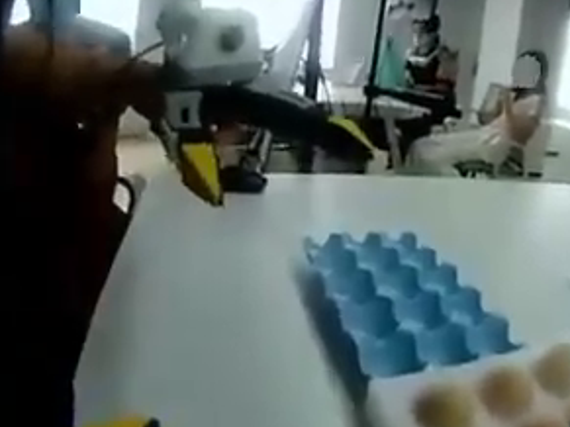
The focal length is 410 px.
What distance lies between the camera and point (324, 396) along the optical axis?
0.279m

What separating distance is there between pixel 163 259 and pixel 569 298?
485 millimetres

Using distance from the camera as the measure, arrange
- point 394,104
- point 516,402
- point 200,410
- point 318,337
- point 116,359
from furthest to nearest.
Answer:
point 394,104, point 318,337, point 116,359, point 200,410, point 516,402

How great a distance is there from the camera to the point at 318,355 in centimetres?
32.3

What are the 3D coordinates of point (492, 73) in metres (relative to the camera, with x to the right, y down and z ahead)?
(2.189, -1.569, 3.872)

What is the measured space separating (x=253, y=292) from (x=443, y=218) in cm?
37.0

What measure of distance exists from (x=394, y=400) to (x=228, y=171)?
53.0 centimetres

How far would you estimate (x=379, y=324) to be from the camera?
1.066 feet

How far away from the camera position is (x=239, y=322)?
363 mm

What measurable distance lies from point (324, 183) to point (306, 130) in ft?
1.474

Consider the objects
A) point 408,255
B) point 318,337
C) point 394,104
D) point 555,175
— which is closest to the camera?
point 318,337

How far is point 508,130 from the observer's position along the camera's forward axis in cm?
205.5

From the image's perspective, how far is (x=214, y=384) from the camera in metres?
0.289

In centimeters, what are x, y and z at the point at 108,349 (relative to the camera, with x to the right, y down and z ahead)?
(-15.5, 11.2, 31.6)

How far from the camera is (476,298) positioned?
350mm

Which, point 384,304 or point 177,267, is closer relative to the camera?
point 384,304

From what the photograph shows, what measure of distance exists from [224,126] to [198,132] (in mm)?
74

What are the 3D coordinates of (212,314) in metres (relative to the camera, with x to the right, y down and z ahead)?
(-0.070, 0.092, 0.372)

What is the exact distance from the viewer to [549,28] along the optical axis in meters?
3.443

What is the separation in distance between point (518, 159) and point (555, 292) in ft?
6.660

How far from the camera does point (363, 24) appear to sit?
430.5 cm

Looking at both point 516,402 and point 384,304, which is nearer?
point 516,402
